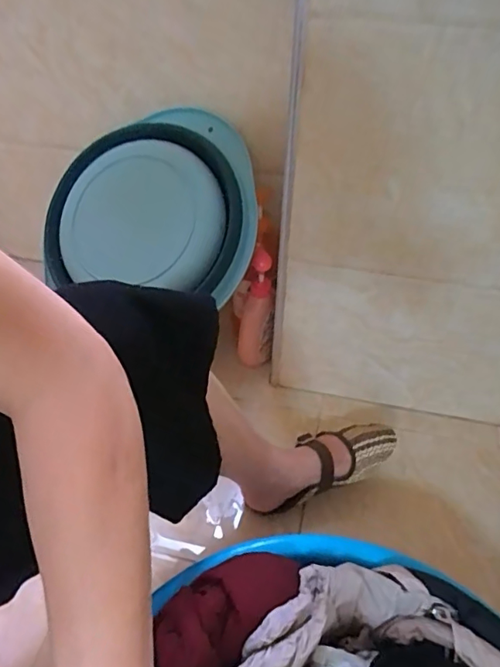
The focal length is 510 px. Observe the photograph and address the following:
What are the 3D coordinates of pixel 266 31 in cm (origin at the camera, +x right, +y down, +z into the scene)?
(2.2, -41.0, 71.6)

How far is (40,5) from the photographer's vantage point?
2.578 ft

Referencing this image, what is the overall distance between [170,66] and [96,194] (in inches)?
9.12

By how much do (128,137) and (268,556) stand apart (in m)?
0.659

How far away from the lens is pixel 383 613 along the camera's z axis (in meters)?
0.502

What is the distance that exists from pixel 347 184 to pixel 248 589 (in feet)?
1.577

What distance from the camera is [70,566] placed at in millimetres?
270

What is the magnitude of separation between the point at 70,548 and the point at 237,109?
0.744 m

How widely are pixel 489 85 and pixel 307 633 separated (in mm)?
569

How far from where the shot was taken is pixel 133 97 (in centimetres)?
85.9

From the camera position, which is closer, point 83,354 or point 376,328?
point 83,354

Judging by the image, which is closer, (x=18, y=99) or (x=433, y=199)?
(x=433, y=199)

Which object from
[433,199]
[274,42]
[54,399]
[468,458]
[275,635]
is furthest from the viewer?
[468,458]

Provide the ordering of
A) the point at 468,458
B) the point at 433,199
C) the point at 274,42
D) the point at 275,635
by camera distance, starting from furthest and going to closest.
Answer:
the point at 468,458 → the point at 274,42 → the point at 433,199 → the point at 275,635

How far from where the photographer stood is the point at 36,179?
97.1cm

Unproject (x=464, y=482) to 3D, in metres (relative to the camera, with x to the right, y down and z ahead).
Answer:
(0.339, 0.237, 0.806)

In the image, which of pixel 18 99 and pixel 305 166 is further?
pixel 18 99

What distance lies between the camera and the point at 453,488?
31.41 inches

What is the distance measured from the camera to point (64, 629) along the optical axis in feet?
0.876

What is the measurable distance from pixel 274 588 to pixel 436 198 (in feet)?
1.581

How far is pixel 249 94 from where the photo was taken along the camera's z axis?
81.1cm

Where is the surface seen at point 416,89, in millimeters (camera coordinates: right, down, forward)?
(176, -258, 559)

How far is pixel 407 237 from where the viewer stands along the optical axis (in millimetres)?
672
